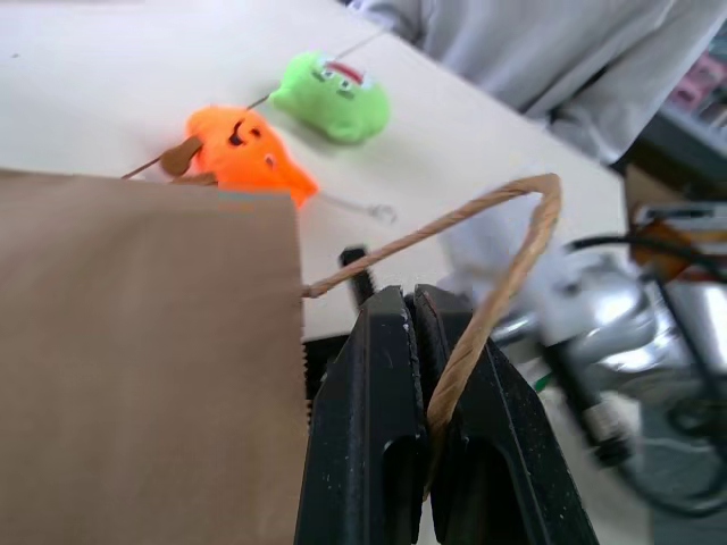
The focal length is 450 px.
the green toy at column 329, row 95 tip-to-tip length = 94 millimeters
